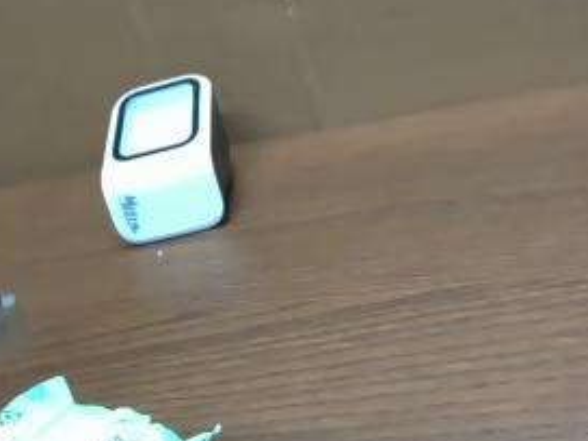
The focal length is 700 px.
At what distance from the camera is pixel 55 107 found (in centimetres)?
70.1

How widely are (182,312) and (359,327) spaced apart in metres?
0.12

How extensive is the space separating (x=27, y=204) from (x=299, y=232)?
1.091ft

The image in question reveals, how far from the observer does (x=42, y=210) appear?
66.7 cm

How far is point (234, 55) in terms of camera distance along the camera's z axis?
0.63 metres

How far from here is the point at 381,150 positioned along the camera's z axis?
0.57m

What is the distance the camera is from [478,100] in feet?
1.98

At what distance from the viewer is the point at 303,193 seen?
0.55 meters

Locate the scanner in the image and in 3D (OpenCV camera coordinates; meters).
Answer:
(167, 154), at (-0.096, -0.050, 0.527)

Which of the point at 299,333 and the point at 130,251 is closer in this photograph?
the point at 299,333

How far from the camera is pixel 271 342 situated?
406mm

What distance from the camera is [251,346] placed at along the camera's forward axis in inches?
16.04

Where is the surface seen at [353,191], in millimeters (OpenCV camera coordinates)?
(45, -22, 529)

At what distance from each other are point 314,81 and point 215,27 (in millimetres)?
102

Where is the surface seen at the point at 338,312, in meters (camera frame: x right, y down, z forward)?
(0.026, 0.053, 0.413)

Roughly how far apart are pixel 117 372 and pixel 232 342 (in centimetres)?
7.2

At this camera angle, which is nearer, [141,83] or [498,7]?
[498,7]

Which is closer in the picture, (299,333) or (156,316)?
(299,333)
